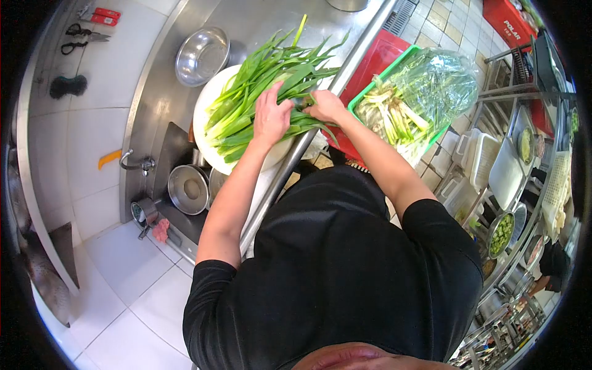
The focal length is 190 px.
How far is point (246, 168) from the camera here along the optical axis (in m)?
0.419

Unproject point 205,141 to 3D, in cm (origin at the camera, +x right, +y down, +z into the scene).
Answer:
(-30.4, -11.2, 57.6)

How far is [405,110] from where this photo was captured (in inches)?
25.34

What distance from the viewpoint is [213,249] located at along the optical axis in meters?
0.312

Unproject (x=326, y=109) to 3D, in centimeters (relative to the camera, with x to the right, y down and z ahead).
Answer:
(7.4, -16.1, 44.5)

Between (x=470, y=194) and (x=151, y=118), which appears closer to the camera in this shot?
(x=151, y=118)

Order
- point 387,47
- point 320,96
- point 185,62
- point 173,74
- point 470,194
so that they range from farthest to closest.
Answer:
point 470,194
point 387,47
point 173,74
point 185,62
point 320,96

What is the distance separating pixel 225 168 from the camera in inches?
23.47

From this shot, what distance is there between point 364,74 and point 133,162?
44.94 inches

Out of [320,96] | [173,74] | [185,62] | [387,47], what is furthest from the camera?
[387,47]

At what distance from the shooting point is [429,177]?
4.159 feet

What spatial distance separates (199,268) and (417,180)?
18.03 inches

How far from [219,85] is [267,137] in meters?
0.282

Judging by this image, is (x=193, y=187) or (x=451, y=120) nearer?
(x=451, y=120)

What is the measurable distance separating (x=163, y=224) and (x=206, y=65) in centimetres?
84.6

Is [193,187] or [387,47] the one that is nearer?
[387,47]

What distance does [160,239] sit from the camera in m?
0.809

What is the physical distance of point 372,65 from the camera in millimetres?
718

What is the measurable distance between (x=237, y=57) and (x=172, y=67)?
0.293 m

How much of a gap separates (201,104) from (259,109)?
0.274m

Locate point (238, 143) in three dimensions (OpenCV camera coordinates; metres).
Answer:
(-0.171, -0.093, 0.536)

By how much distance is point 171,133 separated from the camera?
87.0 cm

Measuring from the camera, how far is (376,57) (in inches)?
27.43
